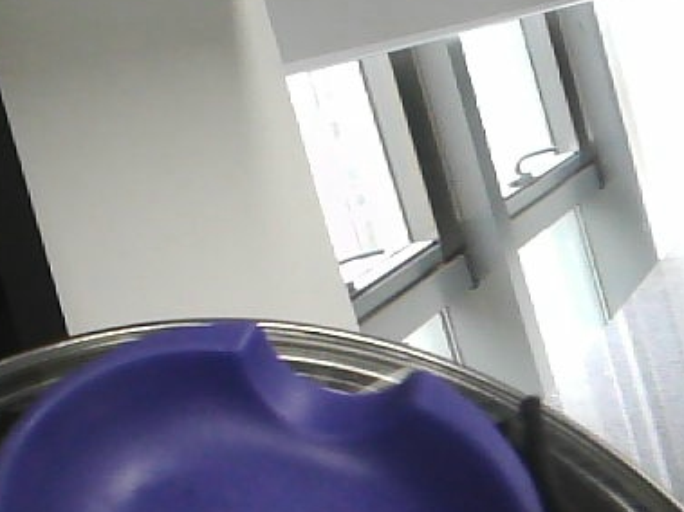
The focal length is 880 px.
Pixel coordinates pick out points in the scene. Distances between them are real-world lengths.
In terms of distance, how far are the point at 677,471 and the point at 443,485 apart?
91.1 cm

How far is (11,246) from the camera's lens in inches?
18.46

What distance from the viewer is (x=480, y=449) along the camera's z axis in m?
0.09

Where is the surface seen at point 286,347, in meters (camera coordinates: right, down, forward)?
(-0.010, 0.016, 0.158)

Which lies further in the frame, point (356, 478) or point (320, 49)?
point (320, 49)

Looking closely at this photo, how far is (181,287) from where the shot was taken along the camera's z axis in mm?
666

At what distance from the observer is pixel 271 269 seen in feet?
2.49

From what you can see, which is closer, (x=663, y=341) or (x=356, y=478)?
(x=356, y=478)

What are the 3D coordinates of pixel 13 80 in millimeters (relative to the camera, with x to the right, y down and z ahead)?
(-213, -114, 556)

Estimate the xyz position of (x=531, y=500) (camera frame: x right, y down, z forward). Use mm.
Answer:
(18, 23, 86)

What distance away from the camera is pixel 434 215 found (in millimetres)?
1723

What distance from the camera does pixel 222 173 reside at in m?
0.72

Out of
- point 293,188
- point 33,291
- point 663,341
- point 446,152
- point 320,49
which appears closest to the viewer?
point 33,291

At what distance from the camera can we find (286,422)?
0.312 ft

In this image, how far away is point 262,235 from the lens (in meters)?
0.75

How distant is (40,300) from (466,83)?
1.29 meters

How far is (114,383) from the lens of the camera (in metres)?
0.09

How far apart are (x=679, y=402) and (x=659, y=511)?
1000 millimetres

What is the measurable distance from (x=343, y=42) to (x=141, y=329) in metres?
0.96

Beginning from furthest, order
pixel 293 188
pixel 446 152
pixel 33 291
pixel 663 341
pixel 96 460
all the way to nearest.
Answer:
pixel 446 152
pixel 663 341
pixel 293 188
pixel 33 291
pixel 96 460

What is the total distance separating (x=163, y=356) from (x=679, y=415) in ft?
3.40

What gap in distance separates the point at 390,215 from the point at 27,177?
119.8 centimetres

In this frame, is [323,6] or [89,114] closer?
[89,114]
